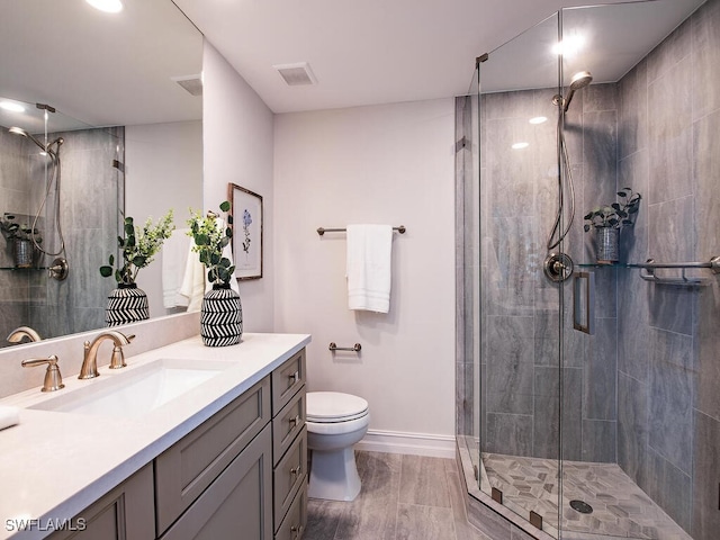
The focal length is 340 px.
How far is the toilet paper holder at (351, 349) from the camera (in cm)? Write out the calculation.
Endpoints: (328, 347), (361, 347)
Actual span ≈ 23.2 cm
Span in pixels = 361 - 328 = 33 px
Distance from the camera = focal length × actual span / span in pixels = 340 × 23.2 / 33 = 239.0 cm
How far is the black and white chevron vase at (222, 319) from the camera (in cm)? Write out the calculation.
Endpoints: (222, 283), (222, 347)
Actual span ≈ 26.6 cm
Span in pixels = 347 - 283 = 64 px
Distance from the camera = focal length × actual span / span in pixels = 340 × 26.6 / 64 = 141.3 cm
